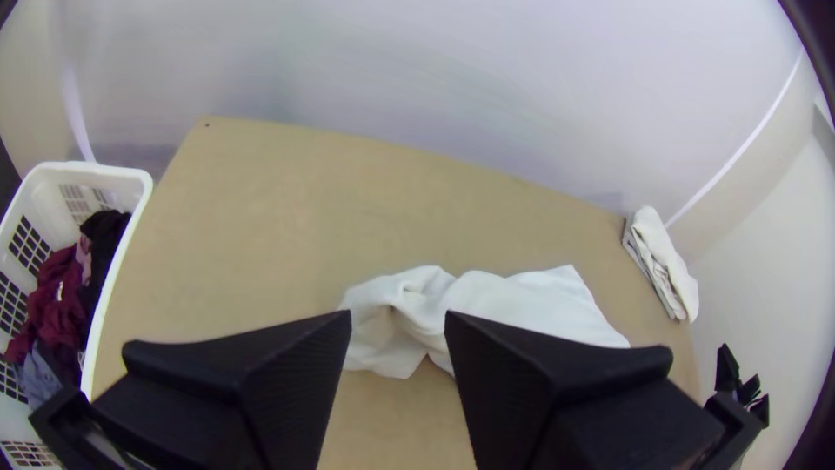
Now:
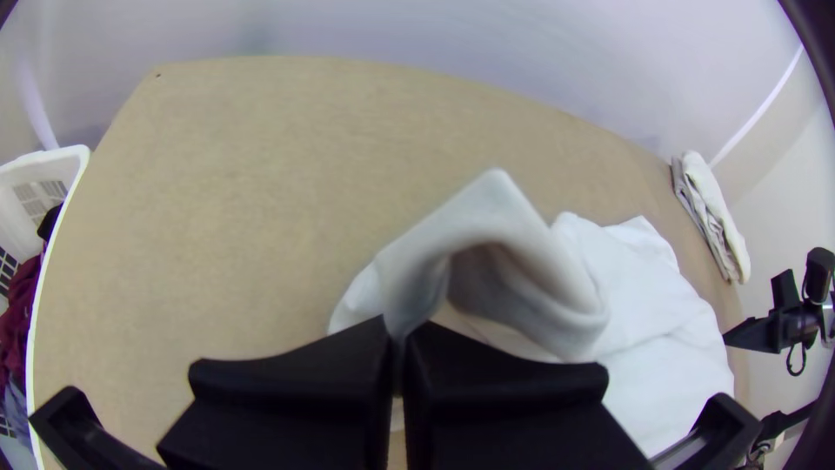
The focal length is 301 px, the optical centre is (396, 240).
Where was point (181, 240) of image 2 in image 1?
[230, 253]
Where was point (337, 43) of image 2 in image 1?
[345, 108]
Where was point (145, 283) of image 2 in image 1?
[202, 278]
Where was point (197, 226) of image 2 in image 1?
[242, 246]
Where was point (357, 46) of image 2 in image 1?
[361, 112]
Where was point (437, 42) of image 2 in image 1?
[424, 114]
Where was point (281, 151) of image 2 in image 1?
[300, 202]
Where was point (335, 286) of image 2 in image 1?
[328, 294]
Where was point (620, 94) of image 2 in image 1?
[584, 158]
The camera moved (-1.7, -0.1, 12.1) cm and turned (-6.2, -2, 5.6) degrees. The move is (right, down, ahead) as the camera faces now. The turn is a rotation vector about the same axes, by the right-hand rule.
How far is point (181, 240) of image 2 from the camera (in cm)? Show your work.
In image 1: (230, 253)
Lens distortion: too large to triangulate
Depth ≈ 16.9 cm
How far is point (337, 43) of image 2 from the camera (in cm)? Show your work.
In image 1: (345, 108)
Lens distortion: too large to triangulate
Depth ≈ 36.3 cm
